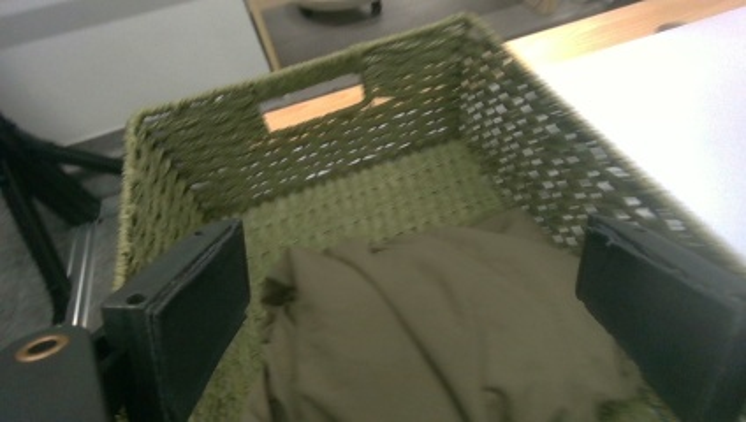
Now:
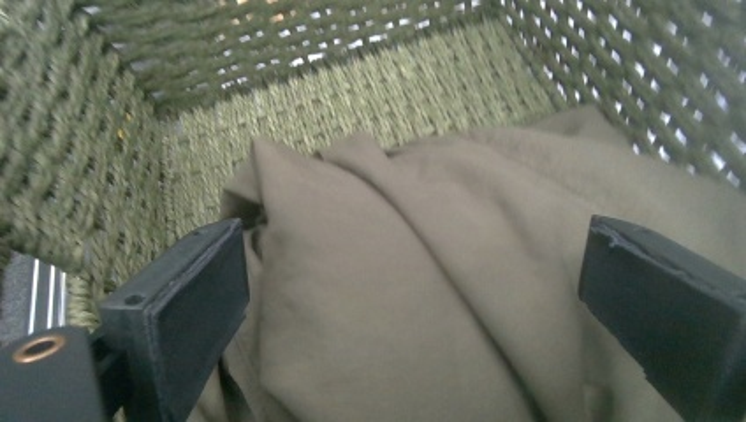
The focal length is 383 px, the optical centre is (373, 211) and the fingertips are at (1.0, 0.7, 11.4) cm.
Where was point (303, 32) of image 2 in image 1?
[315, 156]
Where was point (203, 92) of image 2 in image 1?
[239, 201]
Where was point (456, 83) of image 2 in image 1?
[430, 189]
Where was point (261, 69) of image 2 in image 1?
[283, 183]
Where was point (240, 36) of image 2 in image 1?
[270, 162]
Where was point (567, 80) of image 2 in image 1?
[511, 185]
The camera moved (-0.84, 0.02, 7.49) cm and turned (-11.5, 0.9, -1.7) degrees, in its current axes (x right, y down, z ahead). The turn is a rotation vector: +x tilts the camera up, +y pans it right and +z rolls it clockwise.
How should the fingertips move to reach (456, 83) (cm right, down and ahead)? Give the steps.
Same point in image 1: (430, 189)
Lens distortion: small
Corrected for the turn = (430, 189) rotated by (11.5, -0.9, 1.7) degrees = (427, 112)
Parallax in x = 427 - 456 = -29 px
Pixels from centre = 427 - 373 = 54 px
Depth = (focal length · move right - pixels from centre · move ahead) / parallax = (383 · (-0.84) - 54 · 7.49) / (-29) = (-321.72 - 404.46) / (-29) = -726.18 / (-29) = 25.0 cm
Right of the camera = (x - centre x) · depth / focal length = (456 - 373) · 25.0 / 383 = 5.4 cm
Down from the camera = (y - centre y) · depth / focal length = (83 - 211) · 25.0 / 383 = -8.4 cm
Offset = (right, down, depth) - fingertips = (5.4, -8.4, 25.0) - (1.0, 0.7, 11.4) = (4.4, -9.1, 13.6) cm
Between the fingers? no
